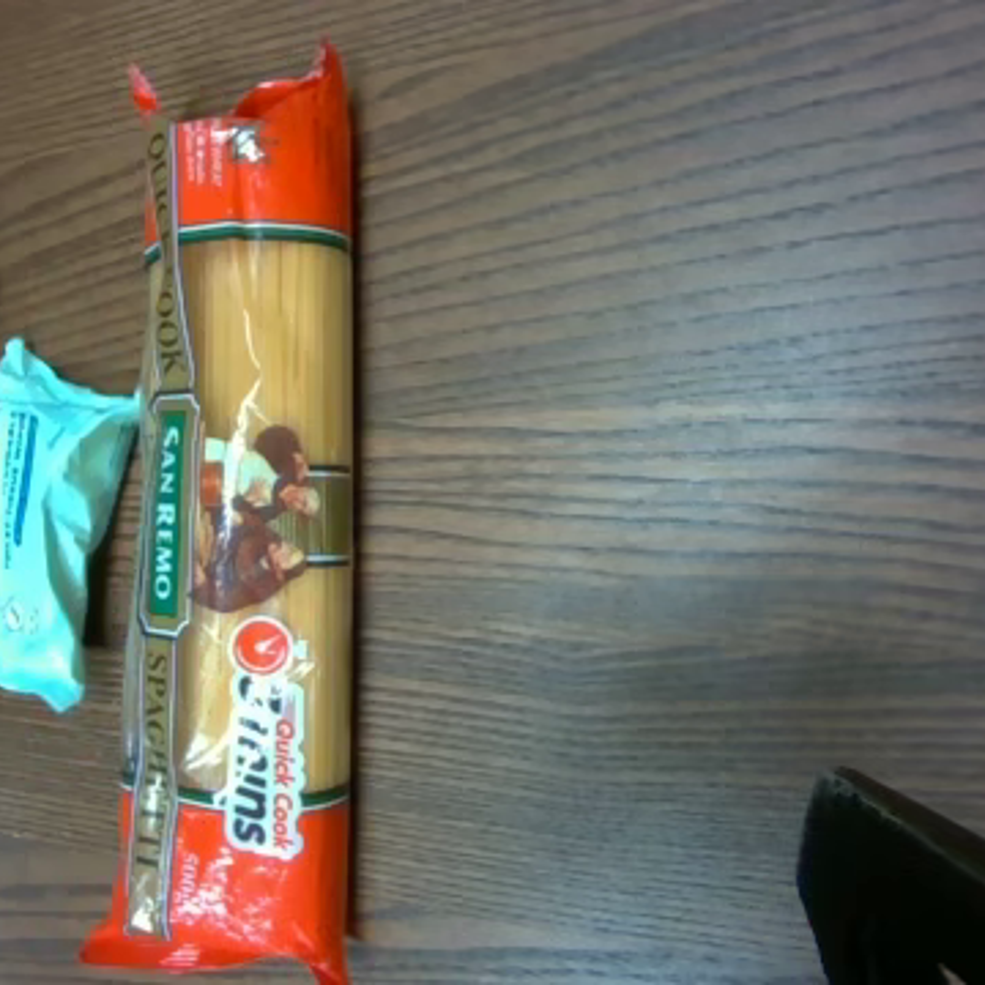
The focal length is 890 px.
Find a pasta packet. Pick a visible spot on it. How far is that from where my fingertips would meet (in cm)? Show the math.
Where the fingertips would meet: at (364, 814), depth ≈ 9.5 cm
Pasta packet: at (239, 641), depth ≈ 28.2 cm
Forward = object depth - fingertip depth = 28.2 - 9.5 = 18.7 cm
Right of the fingertips ≈ -4.0 cm
Down from the fingertips ≈ 1.4 cm
Total distance = √(forward² + right² + down²) = √(18.7² + (-4.0)² + 1.4²) = 19.2 cm
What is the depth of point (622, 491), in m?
0.274
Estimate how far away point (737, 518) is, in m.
0.261
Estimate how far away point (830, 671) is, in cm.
25.0
